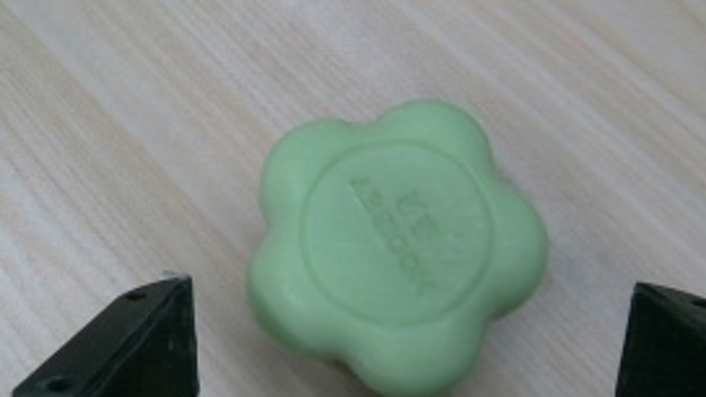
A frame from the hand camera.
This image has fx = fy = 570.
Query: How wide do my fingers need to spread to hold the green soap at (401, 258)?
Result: 60 mm
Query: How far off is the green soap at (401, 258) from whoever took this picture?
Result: 114 mm
